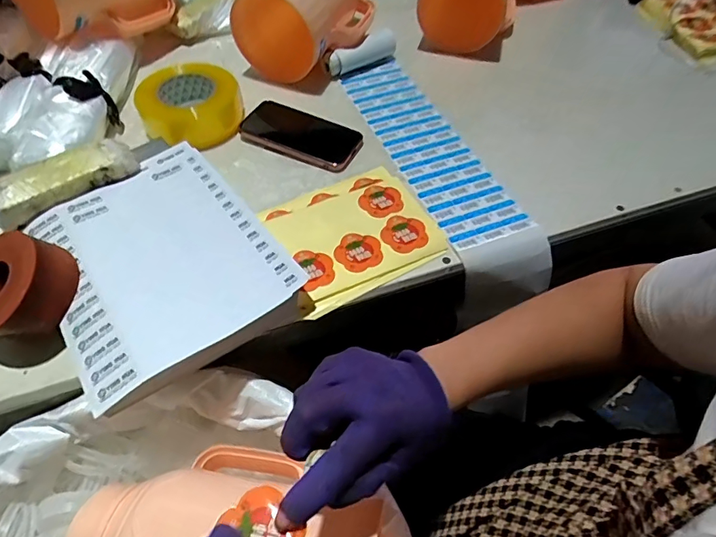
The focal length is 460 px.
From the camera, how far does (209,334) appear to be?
1.425ft

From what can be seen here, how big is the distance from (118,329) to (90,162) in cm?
21.8

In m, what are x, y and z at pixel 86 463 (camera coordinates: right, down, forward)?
(-0.271, 0.195, 0.465)

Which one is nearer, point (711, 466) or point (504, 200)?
point (711, 466)

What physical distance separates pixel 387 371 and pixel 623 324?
221 mm

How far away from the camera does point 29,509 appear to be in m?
0.435

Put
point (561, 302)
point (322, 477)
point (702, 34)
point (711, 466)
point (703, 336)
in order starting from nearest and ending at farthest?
point (711, 466), point (322, 477), point (703, 336), point (561, 302), point (702, 34)

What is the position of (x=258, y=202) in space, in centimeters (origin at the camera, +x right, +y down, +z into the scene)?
(-12.5, -8.3, 58.4)

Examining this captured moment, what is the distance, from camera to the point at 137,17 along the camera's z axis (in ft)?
2.376

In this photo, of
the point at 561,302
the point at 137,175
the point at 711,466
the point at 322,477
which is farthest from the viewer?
the point at 137,175

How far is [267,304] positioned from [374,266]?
0.428 ft

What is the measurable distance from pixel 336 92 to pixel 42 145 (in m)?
0.399

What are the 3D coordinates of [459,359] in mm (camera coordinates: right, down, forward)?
(85, 76, 389)

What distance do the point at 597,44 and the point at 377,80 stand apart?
0.408 meters

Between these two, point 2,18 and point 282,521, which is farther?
point 2,18

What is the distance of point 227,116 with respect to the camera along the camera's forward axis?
2.161 ft

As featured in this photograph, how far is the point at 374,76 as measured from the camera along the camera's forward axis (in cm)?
73.8

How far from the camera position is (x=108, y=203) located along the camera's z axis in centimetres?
52.5

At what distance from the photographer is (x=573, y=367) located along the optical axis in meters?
0.408

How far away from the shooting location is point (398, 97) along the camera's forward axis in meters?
0.703

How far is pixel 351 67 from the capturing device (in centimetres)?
74.6

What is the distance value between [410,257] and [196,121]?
35.1 centimetres

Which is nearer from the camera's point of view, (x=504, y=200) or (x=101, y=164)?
(x=101, y=164)
